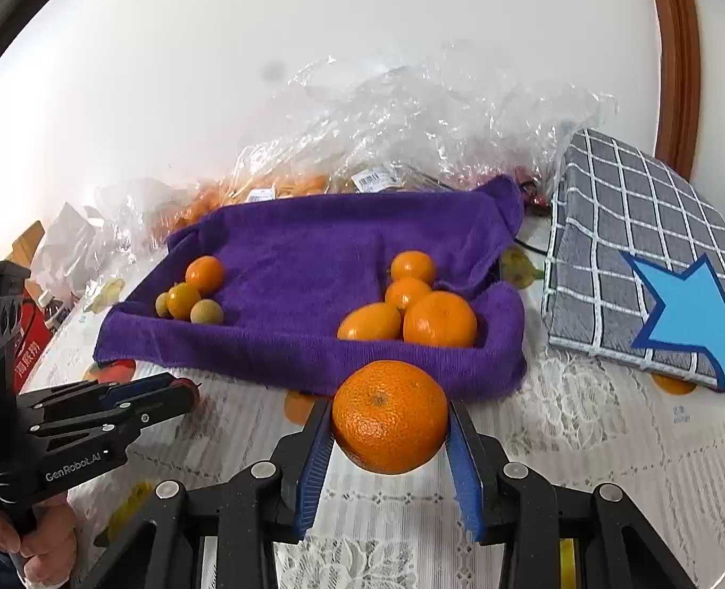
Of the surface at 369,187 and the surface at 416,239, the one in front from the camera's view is the surface at 416,239.
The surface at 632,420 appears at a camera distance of 5.2 inches.
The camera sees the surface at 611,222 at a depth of 9.3 inches.
